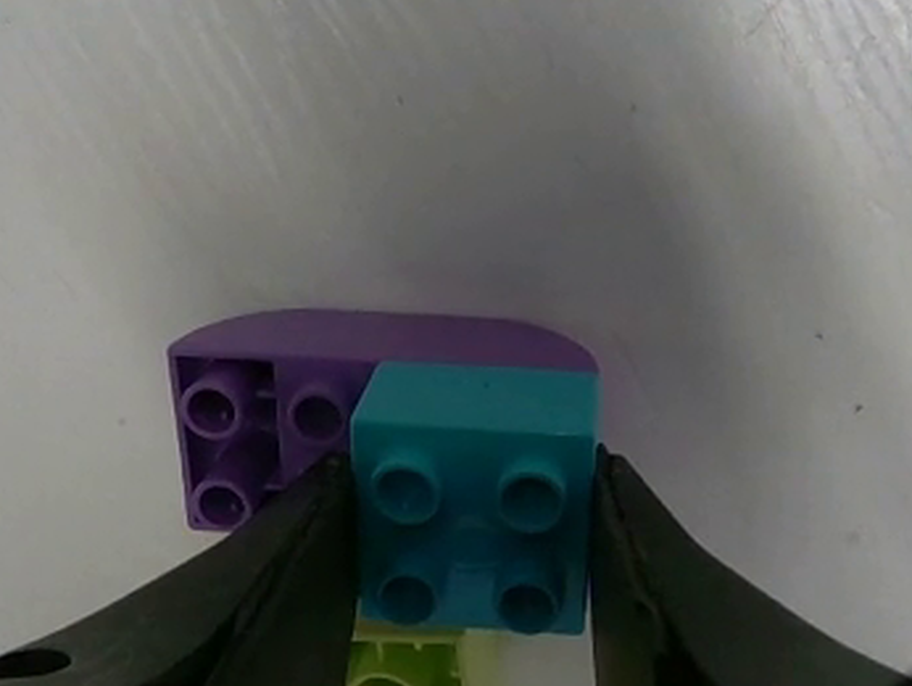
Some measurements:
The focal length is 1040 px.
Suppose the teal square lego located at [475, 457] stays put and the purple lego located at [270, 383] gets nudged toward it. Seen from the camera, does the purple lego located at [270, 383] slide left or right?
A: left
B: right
B
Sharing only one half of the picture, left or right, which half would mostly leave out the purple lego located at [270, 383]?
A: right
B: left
A
